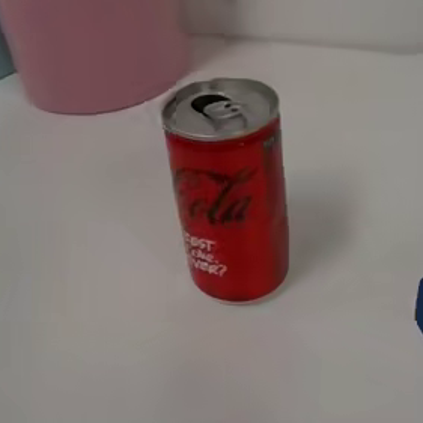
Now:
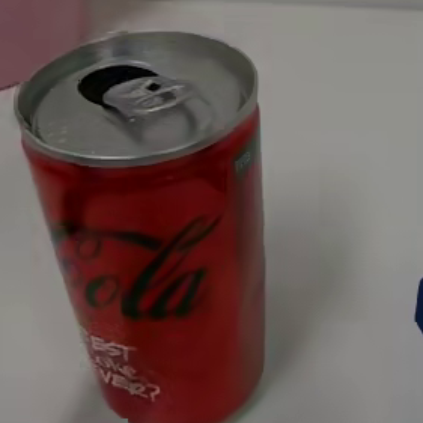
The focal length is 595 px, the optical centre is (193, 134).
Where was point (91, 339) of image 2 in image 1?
[190, 238]
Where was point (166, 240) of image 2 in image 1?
[230, 178]
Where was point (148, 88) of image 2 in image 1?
[225, 106]
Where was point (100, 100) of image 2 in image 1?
[201, 110]
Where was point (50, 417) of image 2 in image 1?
[163, 293]
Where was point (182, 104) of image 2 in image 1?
[241, 114]
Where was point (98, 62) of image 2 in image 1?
[201, 91]
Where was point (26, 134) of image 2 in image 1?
[165, 124]
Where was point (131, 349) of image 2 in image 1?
[211, 243]
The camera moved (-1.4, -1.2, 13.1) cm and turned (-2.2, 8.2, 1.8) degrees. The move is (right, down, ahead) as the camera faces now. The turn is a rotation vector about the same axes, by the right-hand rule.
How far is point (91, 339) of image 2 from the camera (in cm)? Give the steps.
In image 1: (190, 238)
Lens distortion: small
Without the rotation = (190, 238) rotated by (2.2, -8.2, -1.8) degrees = (107, 217)
Shift in y = 217 − 339 = -122 px
Pixels from centre = 217 − 134 = 83 px
Depth = (focal length × move down − pixels from centre × move ahead) ÷ shift = (595 × (-1.2) − 83 × 13.1) ÷ (-122) = (-714 − 1087.3) ÷ (-122) = -1801.3 ÷ (-122) = 14.8 cm
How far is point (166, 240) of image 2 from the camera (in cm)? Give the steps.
In image 1: (230, 178)
Lens distortion: small
Without the rotation = (230, 178) rotated by (2.2, -8.2, -1.8) degrees = (146, 155)
Shift in y = 155 − 240 = -85 px
Pixels from centre = 155 − 134 = 21 px
Depth = (focal length × move down − pixels from centre × move ahead) ÷ shift = (595 × (-1.2) − 21 × 13.1) ÷ (-85) = (-714 − 275.1) ÷ (-85) = -989.1 ÷ (-85) = 11.6 cm
